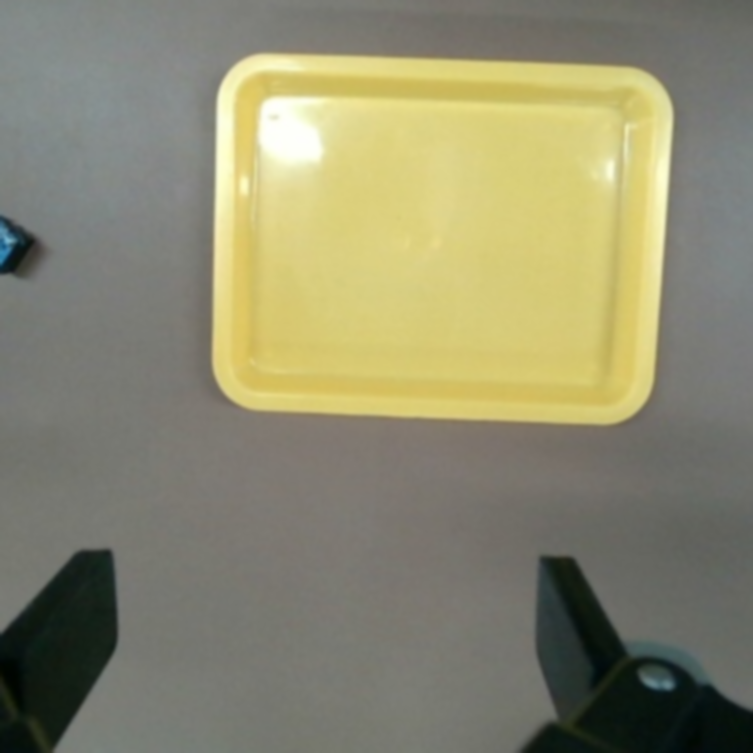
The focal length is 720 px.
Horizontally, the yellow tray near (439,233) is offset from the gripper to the right.
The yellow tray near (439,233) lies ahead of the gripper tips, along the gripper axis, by 16.1in.
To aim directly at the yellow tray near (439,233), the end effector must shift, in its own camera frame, up.
